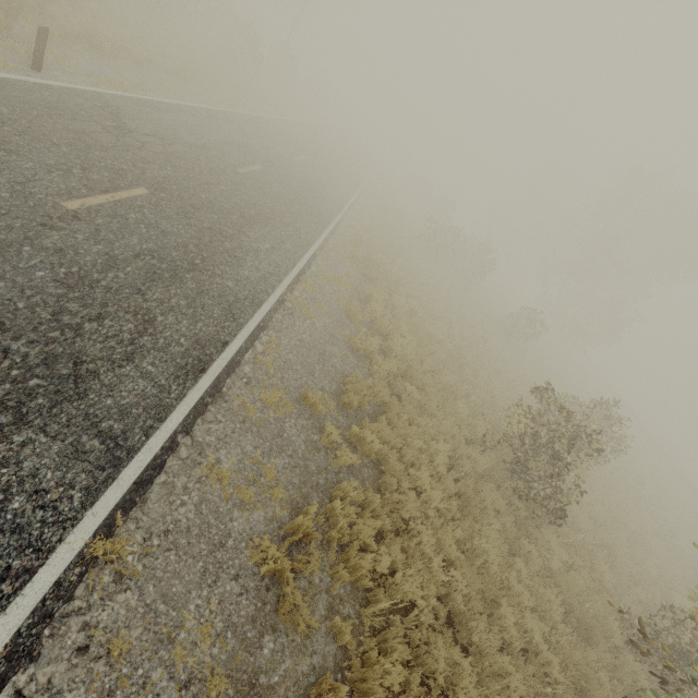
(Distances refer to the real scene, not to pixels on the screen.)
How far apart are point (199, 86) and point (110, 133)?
11.5 m

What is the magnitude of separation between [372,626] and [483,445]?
6491 millimetres

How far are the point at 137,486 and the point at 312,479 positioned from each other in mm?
2680

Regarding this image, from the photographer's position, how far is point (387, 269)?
15.1 meters

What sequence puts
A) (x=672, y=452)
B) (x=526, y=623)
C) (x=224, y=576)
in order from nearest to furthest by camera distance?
(x=224, y=576) → (x=526, y=623) → (x=672, y=452)

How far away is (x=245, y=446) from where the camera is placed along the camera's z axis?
18.1ft

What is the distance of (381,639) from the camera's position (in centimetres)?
489

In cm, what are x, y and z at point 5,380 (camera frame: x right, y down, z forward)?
(-376, 34, 382)

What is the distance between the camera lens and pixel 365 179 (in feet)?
102

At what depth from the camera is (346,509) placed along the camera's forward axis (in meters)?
5.50

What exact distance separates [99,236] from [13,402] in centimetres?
350

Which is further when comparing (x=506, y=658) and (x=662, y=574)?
(x=662, y=574)

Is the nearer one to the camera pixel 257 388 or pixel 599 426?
pixel 257 388

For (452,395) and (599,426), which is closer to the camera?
(452,395)

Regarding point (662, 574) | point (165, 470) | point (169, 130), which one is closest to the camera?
point (165, 470)

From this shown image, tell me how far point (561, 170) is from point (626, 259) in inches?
890

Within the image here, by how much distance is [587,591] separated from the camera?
8.68 metres

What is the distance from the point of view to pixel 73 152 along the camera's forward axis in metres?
7.10

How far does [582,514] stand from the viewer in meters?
12.4

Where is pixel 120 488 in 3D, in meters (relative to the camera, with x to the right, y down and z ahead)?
(-2.57, 1.57, 3.93)
